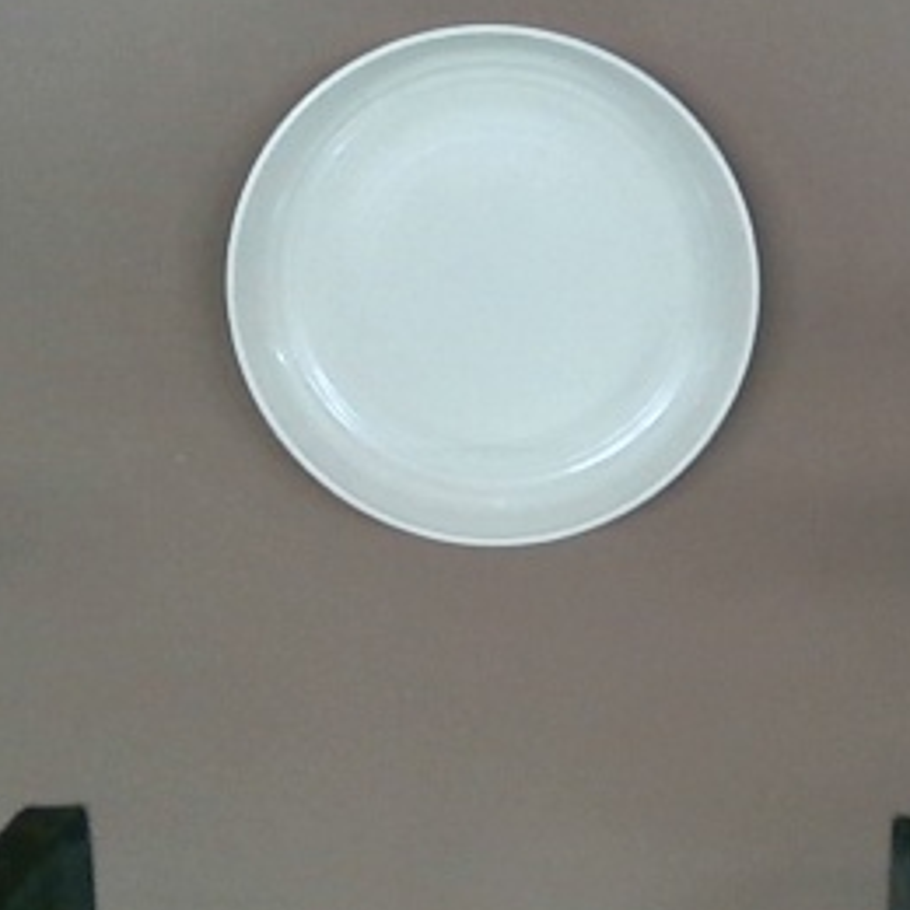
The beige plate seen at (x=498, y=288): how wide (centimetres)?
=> approx. 20.1 centimetres
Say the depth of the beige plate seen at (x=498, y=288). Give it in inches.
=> approx. 20.7 inches
